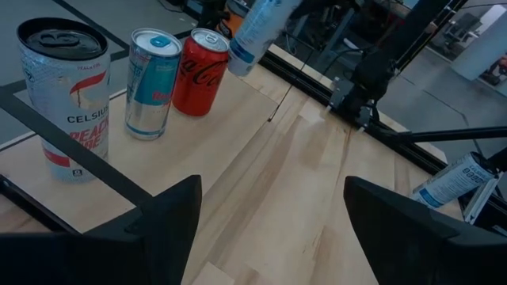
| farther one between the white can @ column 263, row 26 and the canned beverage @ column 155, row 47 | the white can |
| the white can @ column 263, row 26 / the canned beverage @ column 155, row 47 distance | 173 millimeters |
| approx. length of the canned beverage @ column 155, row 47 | 139 millimeters |
